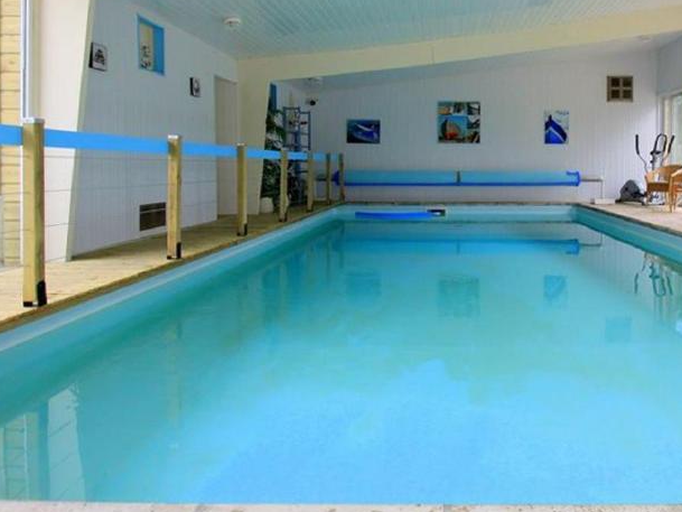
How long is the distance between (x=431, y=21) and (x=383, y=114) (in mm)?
5233

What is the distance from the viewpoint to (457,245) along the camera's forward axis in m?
8.98

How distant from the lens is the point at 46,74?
5.70m

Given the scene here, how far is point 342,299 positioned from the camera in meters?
5.38

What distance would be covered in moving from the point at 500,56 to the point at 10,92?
7970mm

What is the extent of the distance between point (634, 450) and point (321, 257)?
5693 millimetres

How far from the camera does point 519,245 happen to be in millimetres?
8884

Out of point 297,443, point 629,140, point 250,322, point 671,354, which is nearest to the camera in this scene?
point 297,443

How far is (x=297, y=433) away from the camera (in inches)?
105

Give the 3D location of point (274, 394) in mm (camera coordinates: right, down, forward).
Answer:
(-256, 546, 3148)

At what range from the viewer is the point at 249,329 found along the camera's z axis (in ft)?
14.6

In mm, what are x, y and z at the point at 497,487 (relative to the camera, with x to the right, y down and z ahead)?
(434, 643, 2153)

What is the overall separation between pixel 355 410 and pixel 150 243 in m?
4.48

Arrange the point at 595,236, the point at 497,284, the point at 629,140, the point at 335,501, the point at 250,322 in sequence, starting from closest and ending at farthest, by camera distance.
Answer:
the point at 335,501, the point at 250,322, the point at 497,284, the point at 595,236, the point at 629,140

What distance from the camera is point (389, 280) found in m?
6.23

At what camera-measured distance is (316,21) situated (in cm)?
873

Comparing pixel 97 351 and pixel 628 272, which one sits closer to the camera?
pixel 97 351

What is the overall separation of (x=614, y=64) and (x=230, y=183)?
24.8 feet

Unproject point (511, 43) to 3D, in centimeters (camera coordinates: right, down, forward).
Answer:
(241, -302, 1095)

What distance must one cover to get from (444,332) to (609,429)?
1.67 m

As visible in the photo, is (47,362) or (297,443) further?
(47,362)

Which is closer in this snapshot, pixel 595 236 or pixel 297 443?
pixel 297 443

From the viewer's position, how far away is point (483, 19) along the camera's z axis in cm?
965
